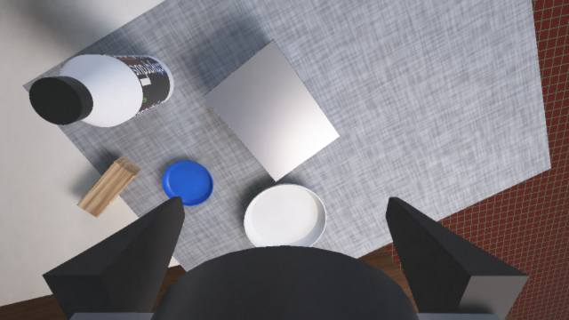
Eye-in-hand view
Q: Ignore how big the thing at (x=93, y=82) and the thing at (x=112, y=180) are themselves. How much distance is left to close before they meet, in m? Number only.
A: 0.075
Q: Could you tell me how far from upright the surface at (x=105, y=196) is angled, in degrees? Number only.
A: 90
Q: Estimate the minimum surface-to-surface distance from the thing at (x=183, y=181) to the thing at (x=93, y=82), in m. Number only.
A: 0.074
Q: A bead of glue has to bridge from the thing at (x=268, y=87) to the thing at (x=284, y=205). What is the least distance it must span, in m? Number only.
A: 0.022
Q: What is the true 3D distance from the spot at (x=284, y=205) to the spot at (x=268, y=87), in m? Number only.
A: 0.179
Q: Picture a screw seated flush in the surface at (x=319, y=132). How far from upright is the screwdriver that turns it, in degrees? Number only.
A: 0
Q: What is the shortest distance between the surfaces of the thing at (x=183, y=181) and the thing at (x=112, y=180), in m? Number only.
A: 0.029
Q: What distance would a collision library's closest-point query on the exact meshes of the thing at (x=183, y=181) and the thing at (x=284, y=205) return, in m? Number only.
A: 0.052
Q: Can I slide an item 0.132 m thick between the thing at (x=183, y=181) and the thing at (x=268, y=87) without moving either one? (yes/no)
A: No.
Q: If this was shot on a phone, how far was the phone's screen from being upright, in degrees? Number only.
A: 68
